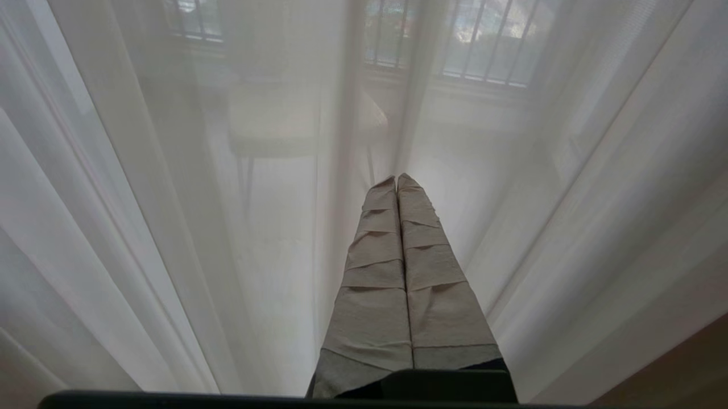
<question>Along the viewing direction, how far away is the sheer curtains @ column 170, row 199? Answer in centimetres.</question>
<answer>Somewhere near 38.0 cm.</answer>
<question>Give me the range from the camera to the spot at pixel column 330, row 136. Answer in centimetres.</question>
<answer>I'd estimate 32.7 cm.</answer>
<question>Please report the distance between the lens and the spot at pixel column 512, row 138. Answer in centimetres.</question>
<answer>Roughly 31.8 cm.</answer>
<question>Give me the depth of the spot at pixel column 499, row 100. Answer in centimetres.</question>
<answer>About 29.4 cm.</answer>
<question>distance the sheer curtains @ column 170, row 199 and the spot at pixel column 368, row 100
Answer in centimetres.</question>
<answer>Somewhere around 23.6 cm.</answer>
<question>What is the distance between the camera and the spot at pixel column 260, row 115? Answer in centimetres.</question>
<answer>I'd say 31.5 cm.</answer>
<question>How far does the camera sit from the spot at pixel column 314, row 107? Answer in centimetres.</question>
<answer>I'd estimate 30.8 cm.</answer>
<question>does the spot at pixel column 368, row 100 sit further than 17 cm away from the lens</question>
<answer>yes</answer>
